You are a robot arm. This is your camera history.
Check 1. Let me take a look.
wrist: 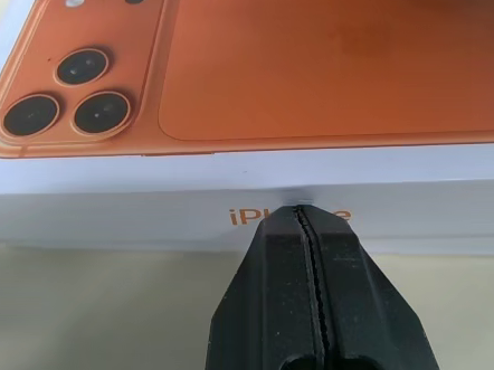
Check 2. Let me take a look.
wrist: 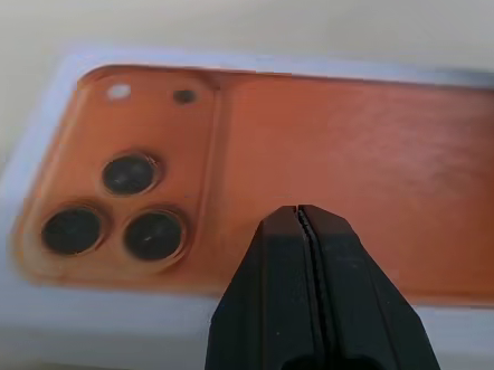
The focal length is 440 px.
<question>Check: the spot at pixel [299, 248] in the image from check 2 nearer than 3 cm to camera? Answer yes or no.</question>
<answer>no</answer>
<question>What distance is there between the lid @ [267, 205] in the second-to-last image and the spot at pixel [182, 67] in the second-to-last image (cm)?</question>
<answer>Around 4.4 cm.</answer>
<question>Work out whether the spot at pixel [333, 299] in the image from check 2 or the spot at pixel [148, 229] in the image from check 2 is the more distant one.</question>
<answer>The spot at pixel [148, 229] in the image from check 2 is the farther one.</answer>
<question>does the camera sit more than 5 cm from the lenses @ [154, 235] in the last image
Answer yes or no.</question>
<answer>yes</answer>
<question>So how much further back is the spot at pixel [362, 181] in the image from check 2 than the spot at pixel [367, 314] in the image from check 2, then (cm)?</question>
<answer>It's 5.1 cm deeper.</answer>
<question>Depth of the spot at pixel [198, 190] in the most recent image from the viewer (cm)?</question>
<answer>That's 11.2 cm.</answer>
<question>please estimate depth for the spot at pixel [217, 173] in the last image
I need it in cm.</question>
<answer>About 11.6 cm from the camera.</answer>
